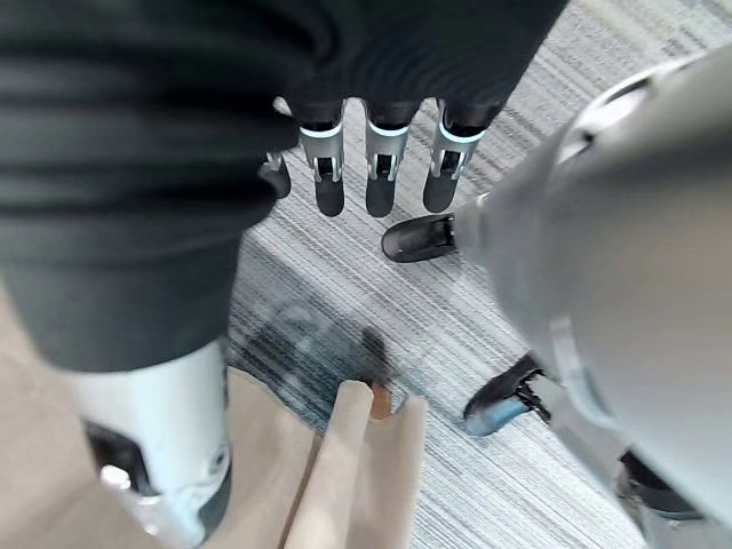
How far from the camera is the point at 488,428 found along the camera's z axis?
0.594m

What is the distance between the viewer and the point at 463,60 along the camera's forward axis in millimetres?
70

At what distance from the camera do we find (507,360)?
605 millimetres

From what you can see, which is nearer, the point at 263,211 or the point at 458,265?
the point at 263,211

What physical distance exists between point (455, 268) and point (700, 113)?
1.662 feet

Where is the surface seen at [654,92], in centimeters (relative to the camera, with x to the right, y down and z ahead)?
(10.8, -7.1, 12.3)

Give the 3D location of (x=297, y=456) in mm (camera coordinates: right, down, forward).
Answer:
(-56, 161, 328)

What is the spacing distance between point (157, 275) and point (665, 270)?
0.136m

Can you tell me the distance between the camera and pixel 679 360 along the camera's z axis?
10.2cm

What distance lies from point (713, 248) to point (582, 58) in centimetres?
67.0

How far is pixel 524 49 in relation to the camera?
71 millimetres

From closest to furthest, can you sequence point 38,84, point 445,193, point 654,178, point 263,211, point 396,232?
1. point 38,84
2. point 263,211
3. point 654,178
4. point 445,193
5. point 396,232

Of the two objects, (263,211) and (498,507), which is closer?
(263,211)

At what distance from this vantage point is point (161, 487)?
72 millimetres

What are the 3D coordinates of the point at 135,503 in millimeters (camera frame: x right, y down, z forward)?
(-48, 47, 74)

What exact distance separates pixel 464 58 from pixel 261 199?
50mm

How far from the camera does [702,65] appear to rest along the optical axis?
0.108 meters

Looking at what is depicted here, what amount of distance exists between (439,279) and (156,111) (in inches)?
22.94

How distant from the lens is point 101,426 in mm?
65

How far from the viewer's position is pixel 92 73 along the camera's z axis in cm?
4.1

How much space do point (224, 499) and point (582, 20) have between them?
2.650ft

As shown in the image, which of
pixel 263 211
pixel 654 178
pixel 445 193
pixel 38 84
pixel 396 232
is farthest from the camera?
pixel 396 232

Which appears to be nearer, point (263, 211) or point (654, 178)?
point (263, 211)
